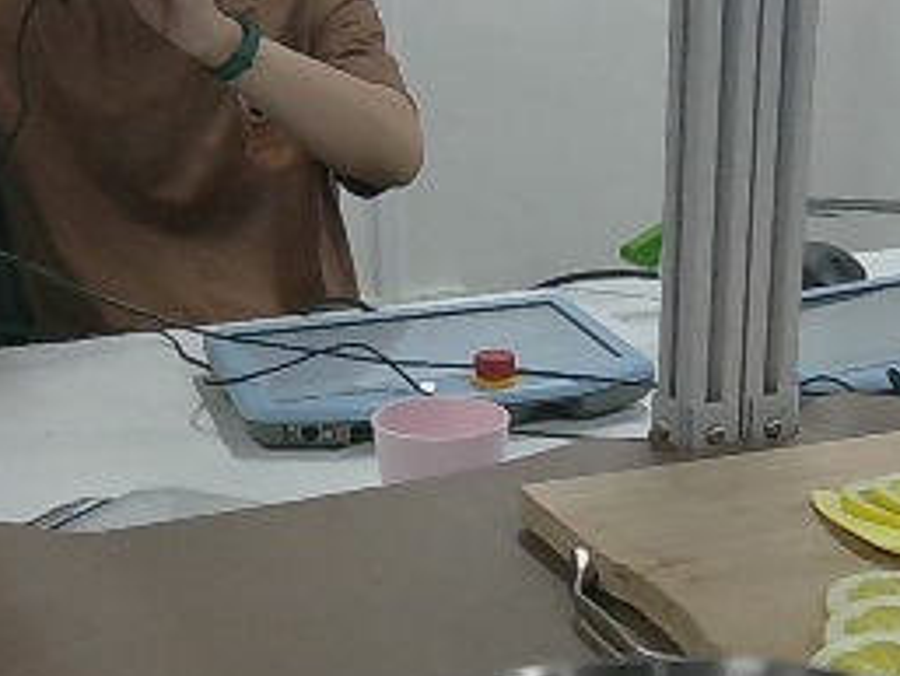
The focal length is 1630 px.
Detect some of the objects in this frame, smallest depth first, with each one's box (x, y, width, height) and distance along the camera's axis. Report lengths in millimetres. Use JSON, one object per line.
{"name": "pink cup", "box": [371, 396, 137, 87], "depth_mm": 917}
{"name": "light blue electronic device", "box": [203, 291, 452, 157], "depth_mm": 1144}

